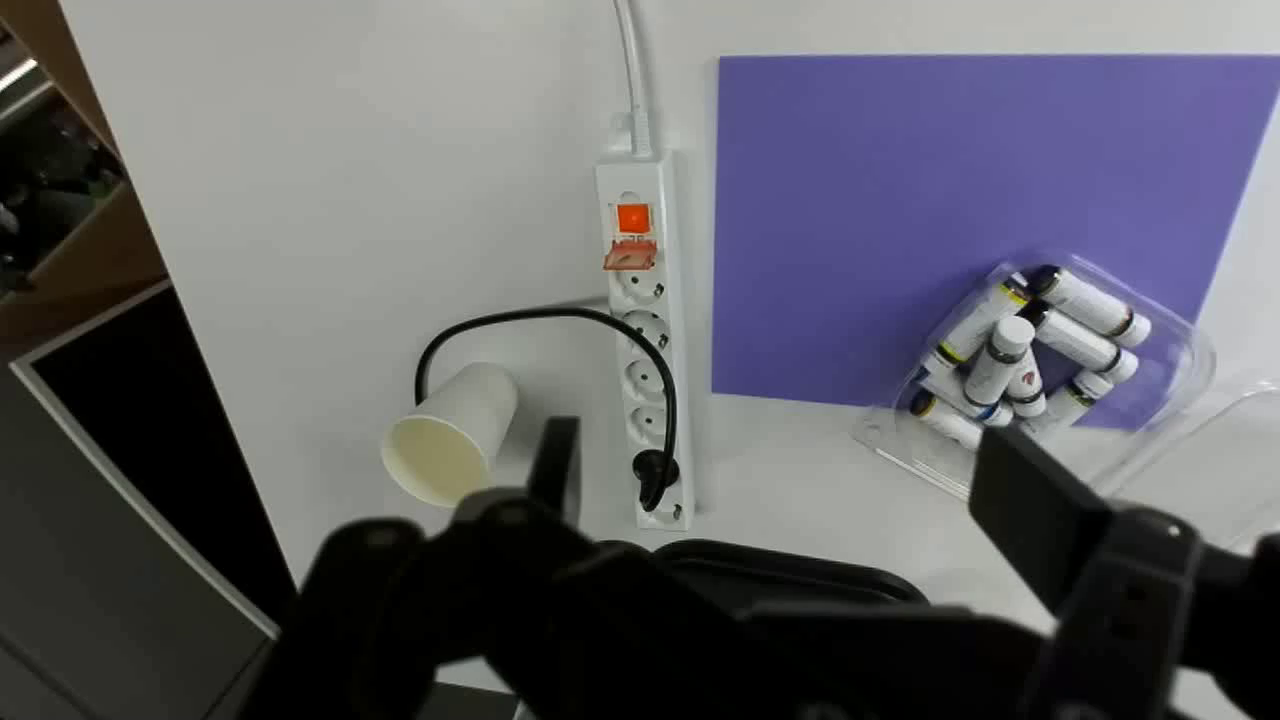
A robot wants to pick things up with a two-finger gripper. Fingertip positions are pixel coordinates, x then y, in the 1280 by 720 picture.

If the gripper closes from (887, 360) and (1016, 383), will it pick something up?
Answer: Yes

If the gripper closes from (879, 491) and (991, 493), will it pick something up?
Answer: No

